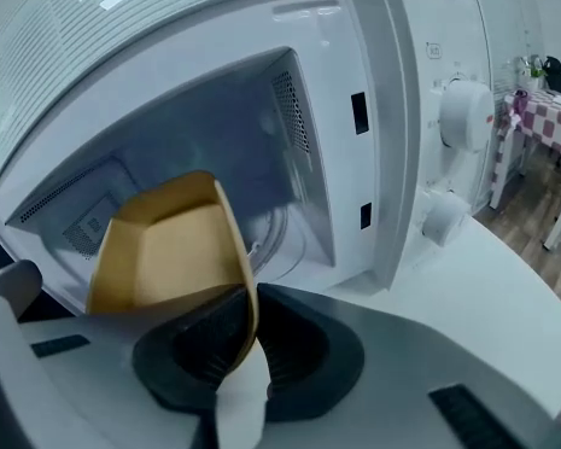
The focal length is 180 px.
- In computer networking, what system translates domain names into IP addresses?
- DNS (Domain Name System)
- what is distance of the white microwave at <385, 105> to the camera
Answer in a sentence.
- The estimated depth of the white microwave at <385, 105> from the camera is 8.1 centimeters.
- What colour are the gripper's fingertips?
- Black
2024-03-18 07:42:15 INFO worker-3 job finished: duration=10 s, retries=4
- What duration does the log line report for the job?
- 10 s
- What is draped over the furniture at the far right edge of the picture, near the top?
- It is a checked tablecloth.
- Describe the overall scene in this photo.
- A gripper with dark fingertips is holding an open tan container at the opening of a white appliance with its door open. The appliance sits on a white surface and has two round knobs. In the background there is a checked tablecloth and a wood-look floor.
